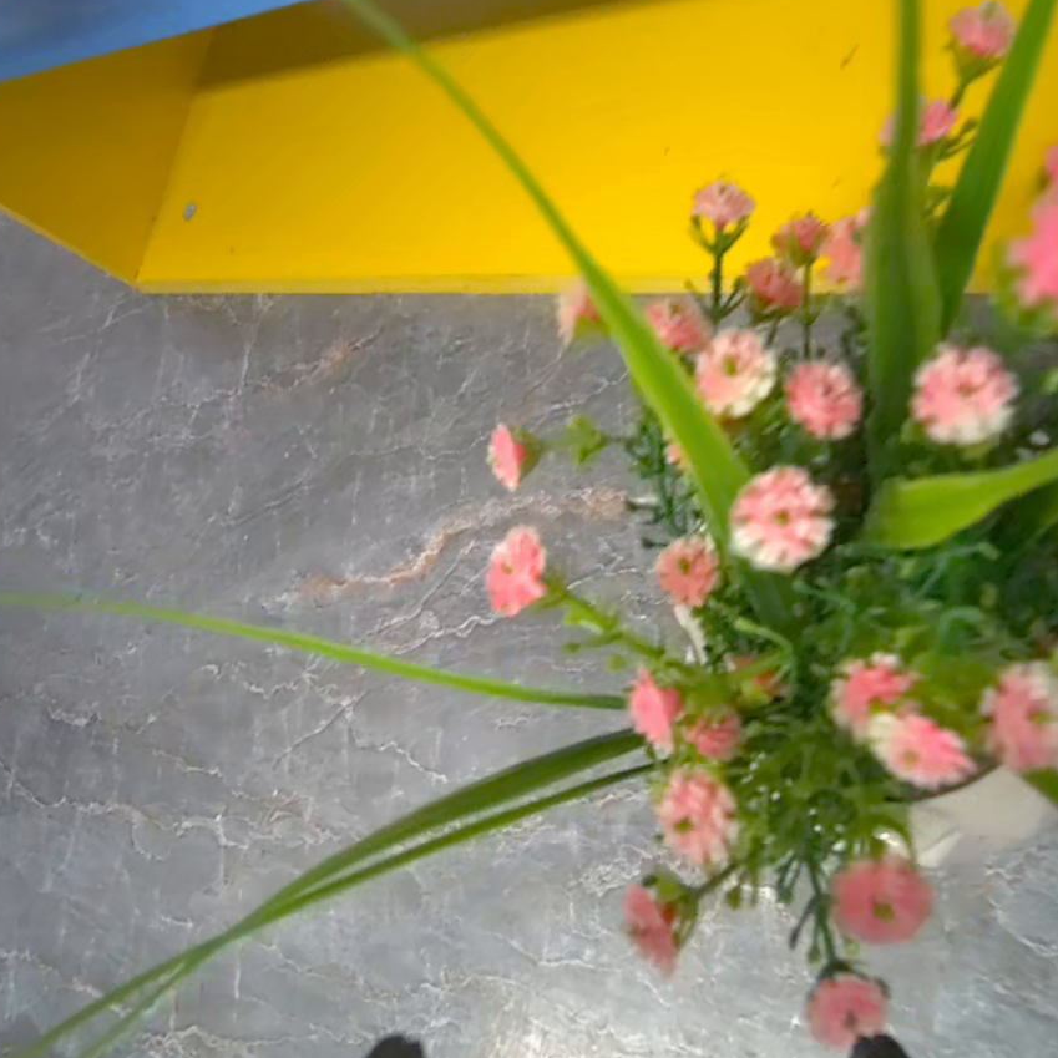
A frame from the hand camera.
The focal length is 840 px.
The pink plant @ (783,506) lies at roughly 9.6 centimeters from the camera.
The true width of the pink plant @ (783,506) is 1.1 centimeters.
